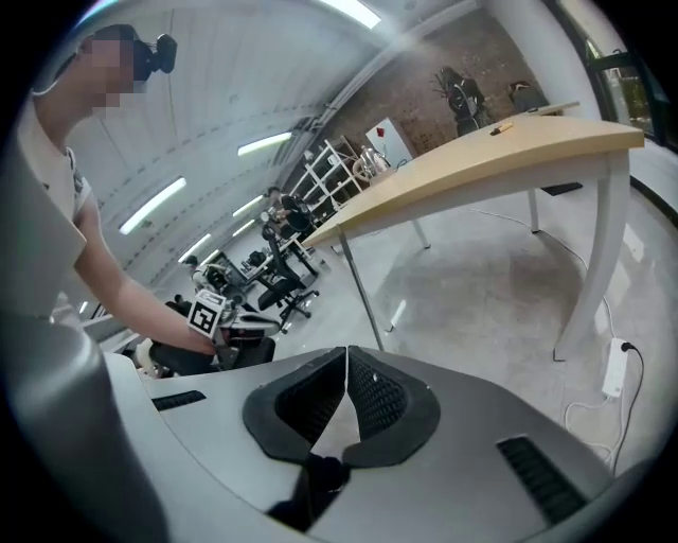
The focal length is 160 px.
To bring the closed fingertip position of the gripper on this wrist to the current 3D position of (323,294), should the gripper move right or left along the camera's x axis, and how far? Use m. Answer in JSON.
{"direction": "left", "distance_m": 0.226}

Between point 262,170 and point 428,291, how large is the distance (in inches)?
172.04

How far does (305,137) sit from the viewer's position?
2.895 m

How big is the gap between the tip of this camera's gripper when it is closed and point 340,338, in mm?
1073

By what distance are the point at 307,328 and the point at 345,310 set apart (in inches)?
17.31

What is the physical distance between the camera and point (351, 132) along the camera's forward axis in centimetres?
263.2

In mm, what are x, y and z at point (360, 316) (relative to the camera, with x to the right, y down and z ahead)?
(124, 317, 1159)

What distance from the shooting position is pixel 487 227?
961 mm

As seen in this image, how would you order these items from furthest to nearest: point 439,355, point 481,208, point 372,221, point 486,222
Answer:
point 481,208 > point 486,222 > point 439,355 > point 372,221

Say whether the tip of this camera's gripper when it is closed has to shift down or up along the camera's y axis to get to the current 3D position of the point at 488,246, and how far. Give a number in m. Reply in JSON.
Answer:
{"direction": "up", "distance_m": 0.235}

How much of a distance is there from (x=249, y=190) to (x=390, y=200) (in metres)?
4.919

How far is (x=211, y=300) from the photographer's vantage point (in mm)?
264

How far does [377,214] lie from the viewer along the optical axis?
14.80 inches

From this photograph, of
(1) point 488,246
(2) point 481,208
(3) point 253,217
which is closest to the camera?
(1) point 488,246

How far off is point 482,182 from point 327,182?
399.1 cm

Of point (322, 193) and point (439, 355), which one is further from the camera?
point (322, 193)

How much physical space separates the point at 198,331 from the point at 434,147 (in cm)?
345.4

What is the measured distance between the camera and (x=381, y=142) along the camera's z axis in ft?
7.022

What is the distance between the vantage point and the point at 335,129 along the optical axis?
2744 millimetres

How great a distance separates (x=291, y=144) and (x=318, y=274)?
2956 millimetres

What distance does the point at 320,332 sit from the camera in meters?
1.296

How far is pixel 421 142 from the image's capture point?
216.8cm

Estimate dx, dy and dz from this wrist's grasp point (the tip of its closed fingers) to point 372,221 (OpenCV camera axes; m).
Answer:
(0.081, -0.189, 0.293)

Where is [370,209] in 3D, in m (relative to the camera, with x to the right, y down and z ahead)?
(0.065, -0.158, 0.375)

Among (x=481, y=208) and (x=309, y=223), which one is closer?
(x=481, y=208)

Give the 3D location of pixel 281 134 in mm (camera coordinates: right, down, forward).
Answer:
(-1060, -2364, 2106)

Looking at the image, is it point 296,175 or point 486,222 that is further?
point 296,175
